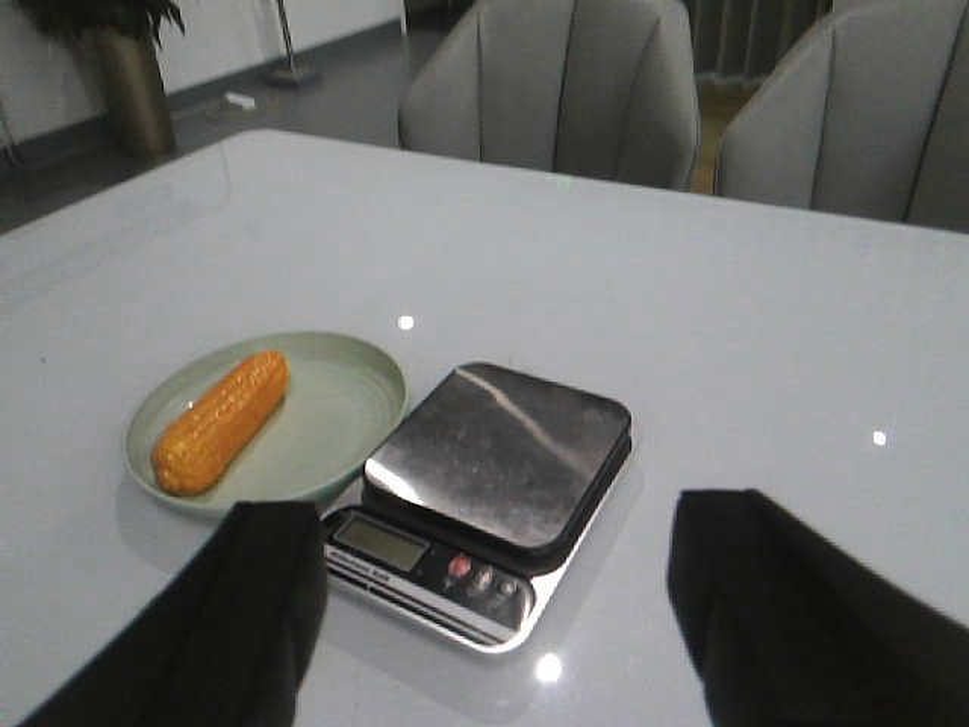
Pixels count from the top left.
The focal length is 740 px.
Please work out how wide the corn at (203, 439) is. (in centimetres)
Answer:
4.3
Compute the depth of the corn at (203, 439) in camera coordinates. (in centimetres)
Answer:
48.5
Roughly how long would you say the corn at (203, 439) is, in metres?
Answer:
0.129
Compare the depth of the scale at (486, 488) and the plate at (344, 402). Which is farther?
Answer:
plate
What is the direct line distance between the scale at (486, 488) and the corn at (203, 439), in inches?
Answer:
7.5
